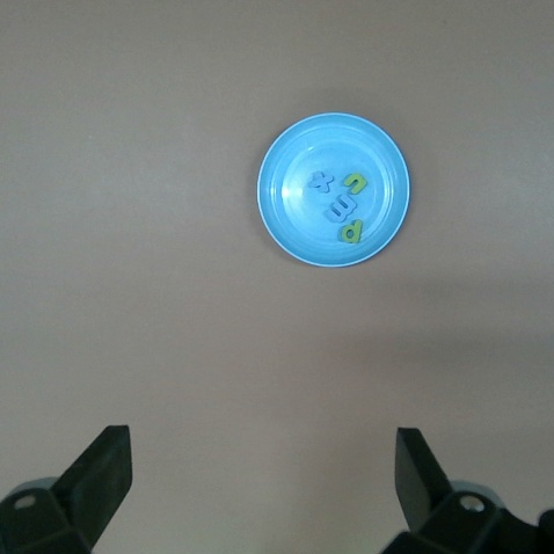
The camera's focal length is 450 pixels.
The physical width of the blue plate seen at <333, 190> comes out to 20.0 cm.
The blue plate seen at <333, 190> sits 60.7 cm from the camera.
